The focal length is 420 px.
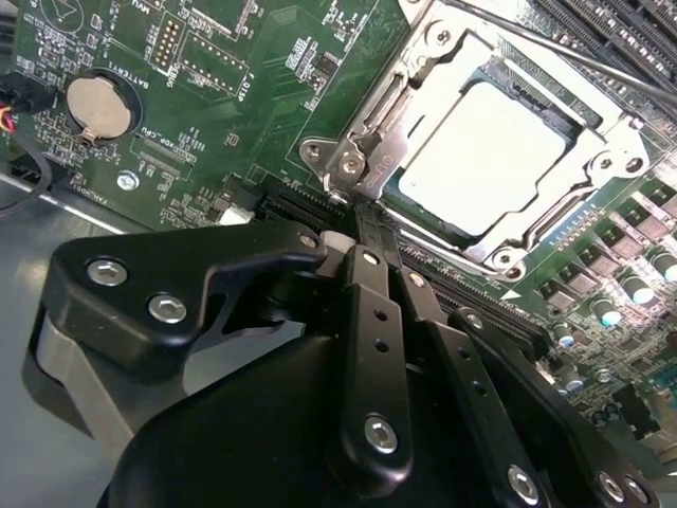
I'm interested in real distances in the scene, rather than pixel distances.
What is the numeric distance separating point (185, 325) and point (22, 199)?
0.348 ft

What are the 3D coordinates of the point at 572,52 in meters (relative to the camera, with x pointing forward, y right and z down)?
(0.122, 0.069, -0.059)

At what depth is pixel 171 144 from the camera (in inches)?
5.71

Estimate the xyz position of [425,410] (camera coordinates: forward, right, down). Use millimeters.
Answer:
(81, 17, 31)

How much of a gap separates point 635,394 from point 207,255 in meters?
0.217

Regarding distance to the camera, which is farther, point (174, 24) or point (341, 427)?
point (174, 24)

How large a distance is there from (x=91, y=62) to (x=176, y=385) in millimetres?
114

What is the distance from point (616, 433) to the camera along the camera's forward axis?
211 millimetres

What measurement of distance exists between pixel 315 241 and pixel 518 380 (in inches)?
2.41

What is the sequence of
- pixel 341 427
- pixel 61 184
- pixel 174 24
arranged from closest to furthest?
pixel 341 427, pixel 174 24, pixel 61 184

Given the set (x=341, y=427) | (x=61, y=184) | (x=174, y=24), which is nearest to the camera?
(x=341, y=427)

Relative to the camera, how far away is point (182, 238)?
87mm

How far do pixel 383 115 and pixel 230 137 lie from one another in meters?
0.052

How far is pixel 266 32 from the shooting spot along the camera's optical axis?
0.124m

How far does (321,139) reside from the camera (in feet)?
0.464

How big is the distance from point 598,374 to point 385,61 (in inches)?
6.99

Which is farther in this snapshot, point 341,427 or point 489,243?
point 489,243

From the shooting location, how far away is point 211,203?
0.158 metres

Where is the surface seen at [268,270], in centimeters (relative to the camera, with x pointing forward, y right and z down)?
(9.8, -1.6, 0.4)

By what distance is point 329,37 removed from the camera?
124 millimetres

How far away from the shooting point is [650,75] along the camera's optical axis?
0.124m

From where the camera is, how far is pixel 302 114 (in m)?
0.137
